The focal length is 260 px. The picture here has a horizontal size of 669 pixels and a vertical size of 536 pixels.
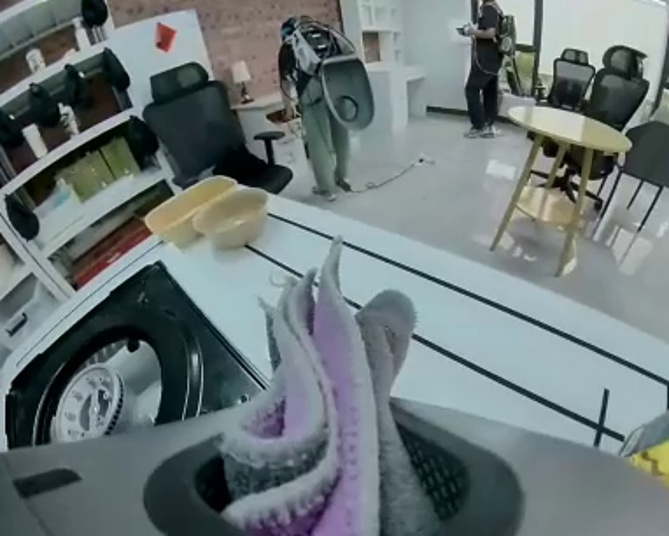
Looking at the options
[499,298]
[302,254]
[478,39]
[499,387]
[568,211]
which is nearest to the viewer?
[499,387]

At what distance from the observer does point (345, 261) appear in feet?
1.086

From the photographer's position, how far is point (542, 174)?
1.838 m

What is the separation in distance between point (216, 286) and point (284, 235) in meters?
0.124

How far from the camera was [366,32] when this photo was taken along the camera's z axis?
9.329ft

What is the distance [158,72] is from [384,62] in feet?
10.990

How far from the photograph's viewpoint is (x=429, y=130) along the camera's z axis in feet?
10.320

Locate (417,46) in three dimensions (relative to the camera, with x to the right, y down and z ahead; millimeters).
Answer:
(1295, -3452, 3317)

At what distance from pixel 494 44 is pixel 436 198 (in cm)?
220.4

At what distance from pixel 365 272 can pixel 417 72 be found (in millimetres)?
4264

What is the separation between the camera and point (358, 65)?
140.1 centimetres

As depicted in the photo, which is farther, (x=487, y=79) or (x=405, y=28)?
(x=405, y=28)

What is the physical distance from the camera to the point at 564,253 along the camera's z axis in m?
1.147

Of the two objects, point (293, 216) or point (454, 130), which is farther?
point (454, 130)

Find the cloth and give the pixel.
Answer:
(321, 428)

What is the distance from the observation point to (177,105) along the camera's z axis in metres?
1.297

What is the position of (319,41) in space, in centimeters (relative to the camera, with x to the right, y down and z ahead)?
(-9.1, -139.9, 133.8)

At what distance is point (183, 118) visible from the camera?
1.337 metres
